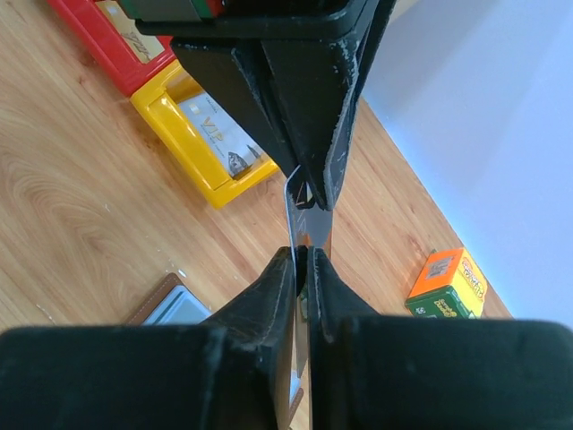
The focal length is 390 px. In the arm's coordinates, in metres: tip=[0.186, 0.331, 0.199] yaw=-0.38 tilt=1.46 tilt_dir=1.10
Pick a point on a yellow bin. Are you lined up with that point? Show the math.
Yellow bin: pixel (192, 143)
Where the gripper would land if lowered straight down: (120, 342)
Error right in the picture ≈ 0.007 m
Error up in the picture ≈ 0.160 m
Picture right, in the arm's axes = (cos(yaw), sin(yaw)) = (cos(-0.38), sin(-0.38)) = (0.929, -0.371)
Picture up, in the arm's axes = (-sin(yaw), cos(yaw)) = (0.371, 0.929)
Move = error right × picture right + error up × picture up = 0.007 × (0.929, -0.371) + 0.160 × (0.371, 0.929) = (0.066, 0.146) m
Target = tip + move = (0.186, 0.331) + (0.066, 0.146) = (0.252, 0.477) m
Length of the move = √(0.066² + 0.146²) = 0.160 m
Lined up (within 0.02 m)? 0.160 ≥ 0.02, so no
